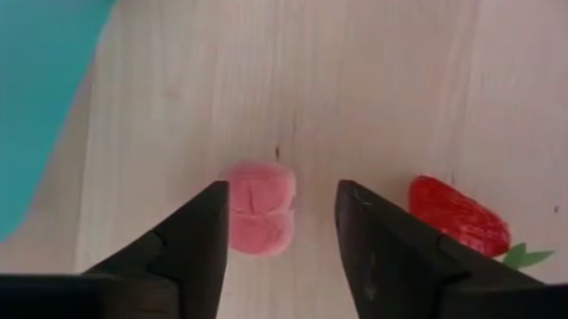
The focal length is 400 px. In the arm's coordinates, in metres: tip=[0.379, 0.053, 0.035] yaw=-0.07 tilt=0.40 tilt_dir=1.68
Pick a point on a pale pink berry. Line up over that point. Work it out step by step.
Pale pink berry: pixel (261, 209)
Where the gripper would land: (284, 194)
Offset right in the image ≈ -0.008 m
Offset up in the image ≈ -0.005 m
Image right, in the arm's axes = (cos(yaw), sin(yaw)) = (cos(-0.07), sin(-0.07)) = (0.998, -0.070)
Image up, in the arm's axes = (-sin(yaw), cos(yaw)) = (0.070, 0.998)
Move = offset right × image right + offset up × image up = -0.008 × (0.998, -0.070) + (-0.005) × (0.070, 0.998) = (-0.008, -0.004) m
Target = tip + move = (0.379, 0.053) + (-0.008, -0.004) = (0.371, 0.049) m
Length of the move = √((-0.008)² + (-0.004)²) = 0.009 m
Lined up before the move (within 0.02 m)? 0.009 < 0.02, so yes
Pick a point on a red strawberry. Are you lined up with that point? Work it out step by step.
Red strawberry: pixel (458, 216)
Where the gripper would land: (284, 194)
Offset right in the image ≈ 0.055 m
Offset up in the image ≈ -0.007 m
Image right, in the arm's axes = (cos(yaw), sin(yaw)) = (cos(-0.07), sin(-0.07)) = (0.998, -0.070)
Image up, in the arm's axes = (-sin(yaw), cos(yaw)) = (0.070, 0.998)
Move = offset right × image right + offset up × image up = 0.055 × (0.998, -0.070) + (-0.007) × (0.070, 0.998) = (0.054, -0.011) m
Target = tip + move = (0.379, 0.053) + (0.054, -0.011) = (0.433, 0.042) m
Length of the move = √(0.054² + (-0.011)²) = 0.055 m
Lined up (within 0.02 m)? 0.055 ≥ 0.02, so no
